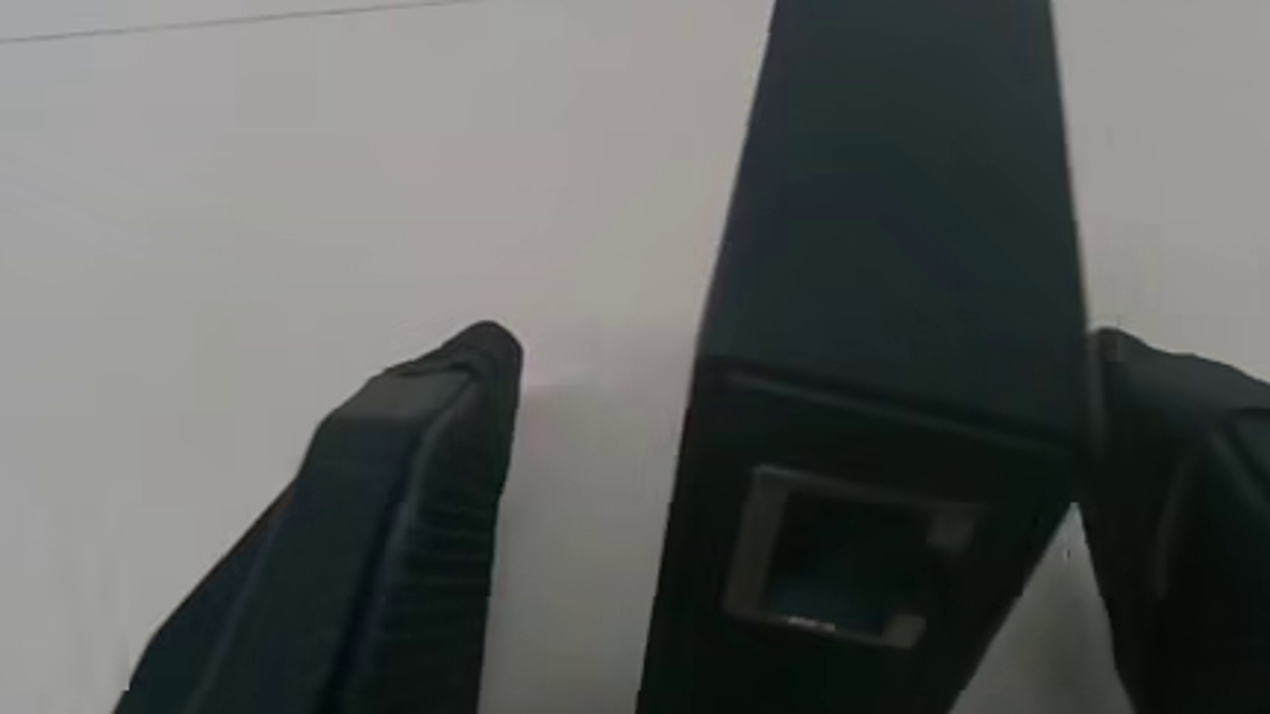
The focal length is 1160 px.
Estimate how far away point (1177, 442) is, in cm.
7.8
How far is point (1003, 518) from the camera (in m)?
0.064
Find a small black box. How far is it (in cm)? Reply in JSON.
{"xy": [886, 389], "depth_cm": 6.1}
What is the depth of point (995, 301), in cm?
6.5
